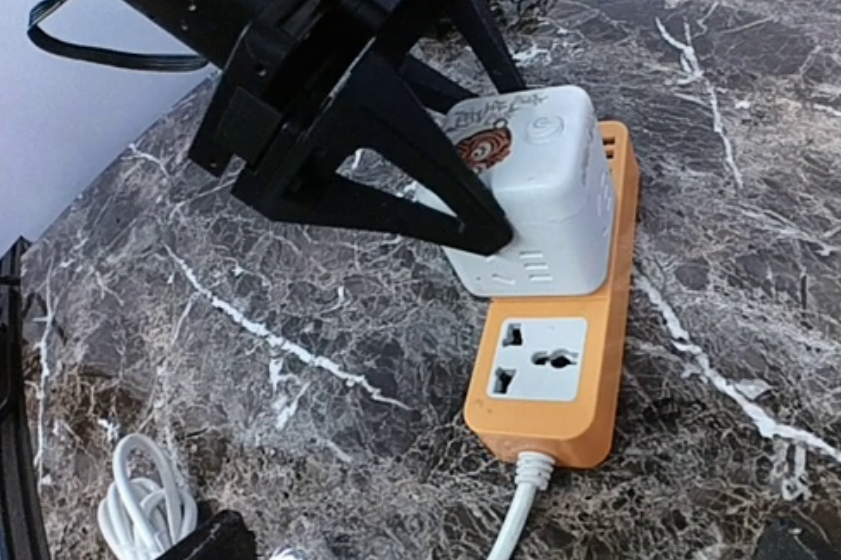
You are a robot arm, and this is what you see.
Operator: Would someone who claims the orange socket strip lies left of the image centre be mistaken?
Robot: yes
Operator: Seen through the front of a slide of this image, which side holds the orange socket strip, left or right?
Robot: right
